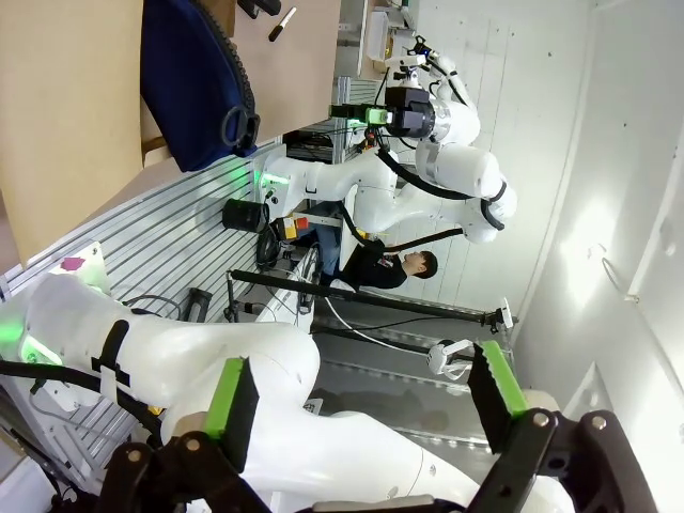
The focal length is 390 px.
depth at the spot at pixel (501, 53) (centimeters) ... 282.1
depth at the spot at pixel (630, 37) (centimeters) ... 187.9
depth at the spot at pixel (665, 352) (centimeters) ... 142.7
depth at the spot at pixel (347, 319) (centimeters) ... 386.7
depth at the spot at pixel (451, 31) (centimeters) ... 287.3
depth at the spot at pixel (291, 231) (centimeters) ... 124.3
